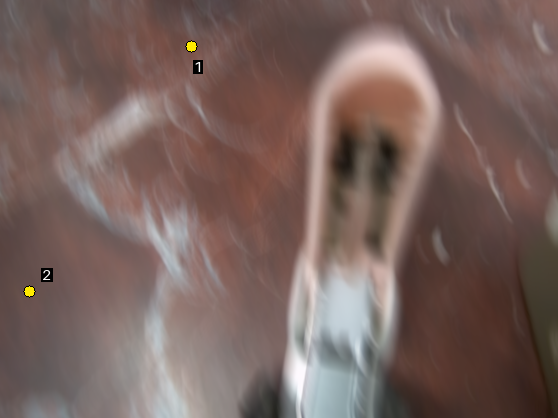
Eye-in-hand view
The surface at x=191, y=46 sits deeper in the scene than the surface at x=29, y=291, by 37 mm.
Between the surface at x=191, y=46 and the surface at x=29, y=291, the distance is 119 mm.
